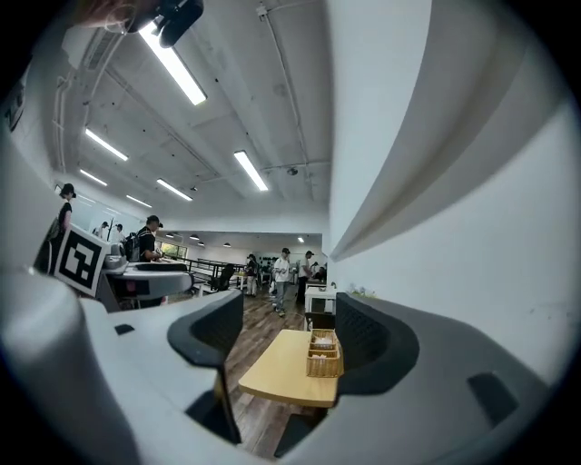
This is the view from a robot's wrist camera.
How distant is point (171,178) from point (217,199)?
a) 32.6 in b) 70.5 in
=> b) 70.5 in
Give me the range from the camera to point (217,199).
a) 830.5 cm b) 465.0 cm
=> b) 465.0 cm
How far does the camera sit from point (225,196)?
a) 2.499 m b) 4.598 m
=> b) 4.598 m
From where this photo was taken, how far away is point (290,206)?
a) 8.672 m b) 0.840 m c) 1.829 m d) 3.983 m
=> d) 3.983 m
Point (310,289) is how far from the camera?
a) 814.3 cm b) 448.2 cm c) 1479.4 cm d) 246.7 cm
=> d) 246.7 cm
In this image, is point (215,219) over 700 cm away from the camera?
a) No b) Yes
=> a) No
